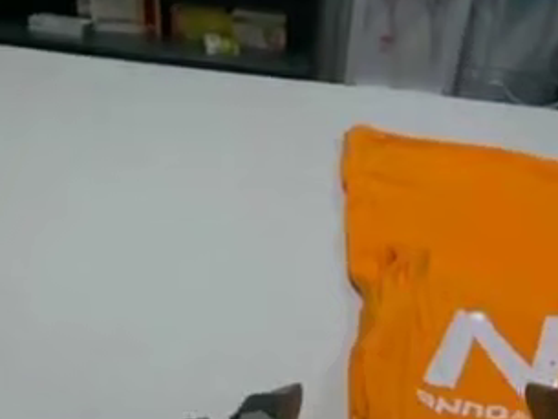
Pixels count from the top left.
(1) Is point x=44, y=32 in excess of 120 cm from the lens? Reply YES or NO.
Solution: YES
(2) Which sits further from the lens, point x=141, y=15 or point x=52, y=412? Reply in plain English.
Solution: Point x=141, y=15, I'd say.
(3) From the camera's viewpoint, is point x=55, y=132 closer in than point x=130, y=35? Reply YES or NO.
Solution: YES
(4) how about point x=289, y=39, is it farther than 330 cm from the camera
Reply YES or NO.
Solution: NO
(5) Depth to point x=48, y=55, please. Reply in plain English.
Solution: Depth: 57 cm.
(6) How far would I have to move to get from point x=130, y=35 to point x=48, y=55 in a straight line? Reply in plain English.
Solution: Straight line: 125 cm.
